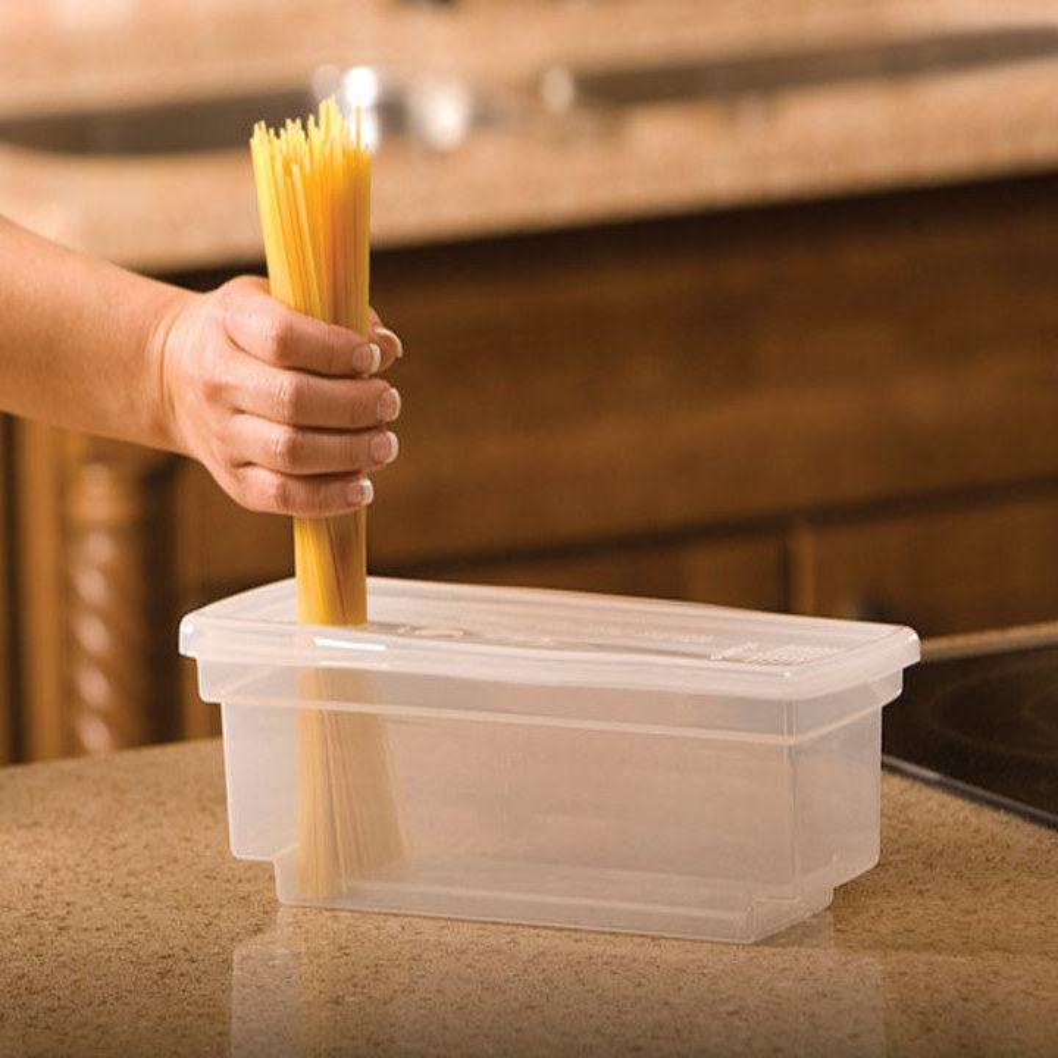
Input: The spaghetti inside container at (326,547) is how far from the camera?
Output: 111.1 cm
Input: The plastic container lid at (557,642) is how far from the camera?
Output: 108.8 cm
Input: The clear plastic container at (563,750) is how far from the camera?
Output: 106.9 cm
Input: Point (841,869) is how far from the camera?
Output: 109.2 cm
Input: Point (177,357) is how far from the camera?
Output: 119.7 cm
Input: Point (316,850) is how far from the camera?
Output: 111.4 cm
